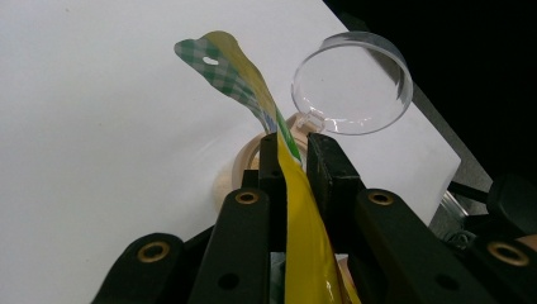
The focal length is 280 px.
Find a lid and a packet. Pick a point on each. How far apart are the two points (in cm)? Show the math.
Lid: at (351, 81), depth ~ 19.4 cm
Packet: at (299, 209), depth ~ 8.0 cm
Gap in the image plane ~ 8.3 cm
Depth gap = 19.4 - 8.0 = 11.4 cm
Total distance = sqrt(gap in the image plane**2 + depth gap**2) = sqrt(8.3**2 + 11.4**2) = 14.1 cm
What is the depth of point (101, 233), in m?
0.23
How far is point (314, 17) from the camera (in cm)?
40.8
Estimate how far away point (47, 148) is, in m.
0.23
